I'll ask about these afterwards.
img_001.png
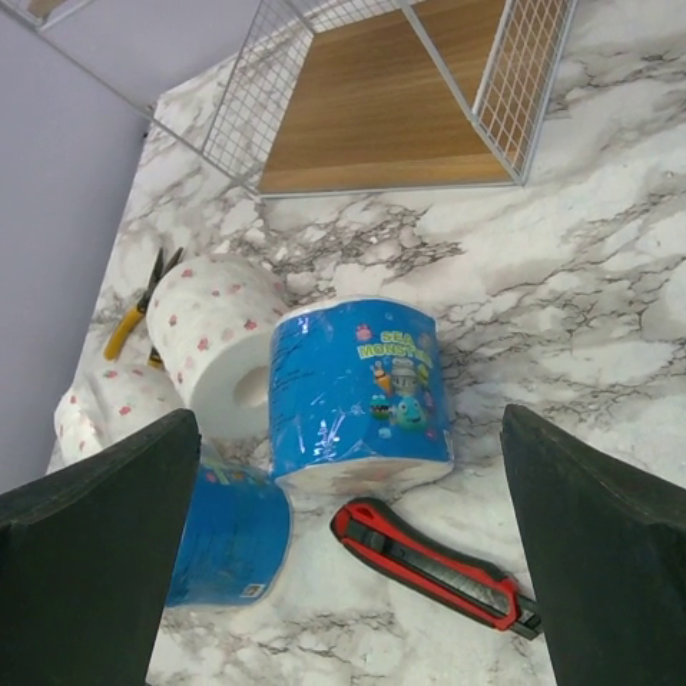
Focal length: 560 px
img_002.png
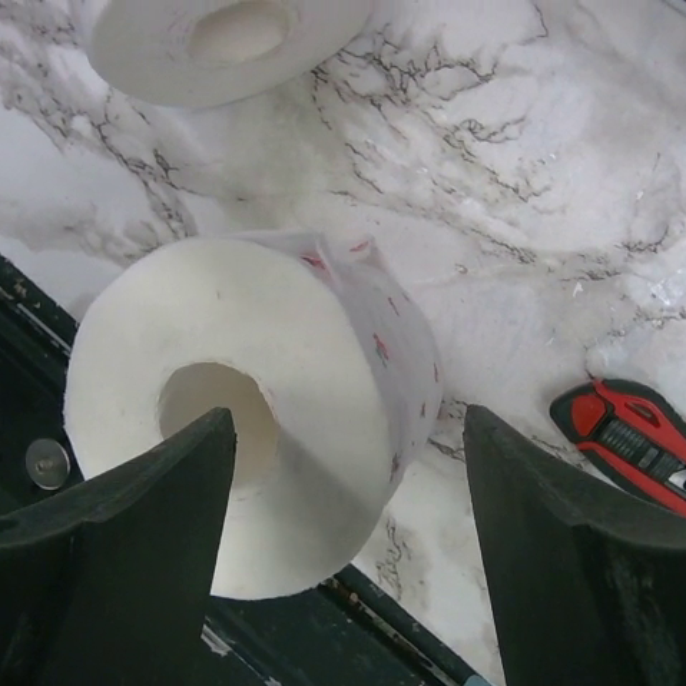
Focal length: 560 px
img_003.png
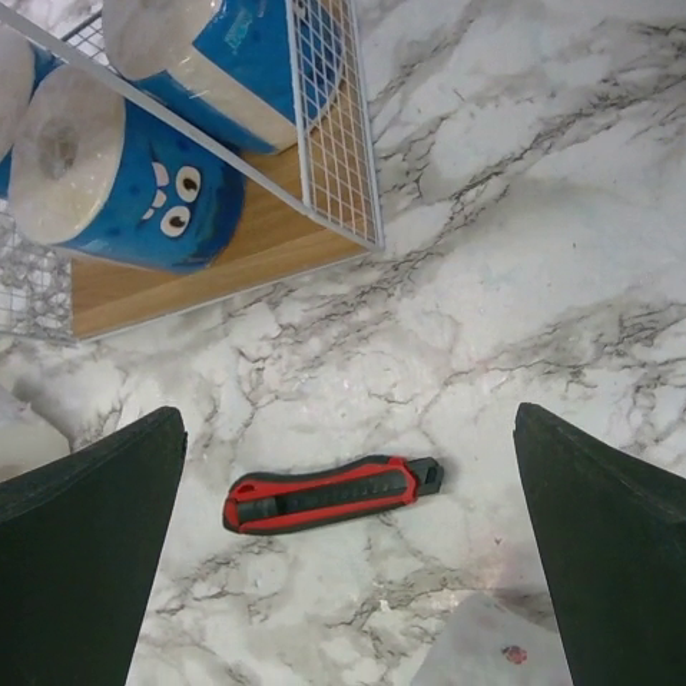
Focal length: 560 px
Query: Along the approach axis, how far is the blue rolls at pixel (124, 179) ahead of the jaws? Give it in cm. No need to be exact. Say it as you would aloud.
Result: Nineteen centimetres
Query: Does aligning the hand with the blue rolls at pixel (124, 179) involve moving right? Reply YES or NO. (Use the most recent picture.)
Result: NO
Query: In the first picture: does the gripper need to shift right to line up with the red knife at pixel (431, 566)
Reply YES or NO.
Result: YES
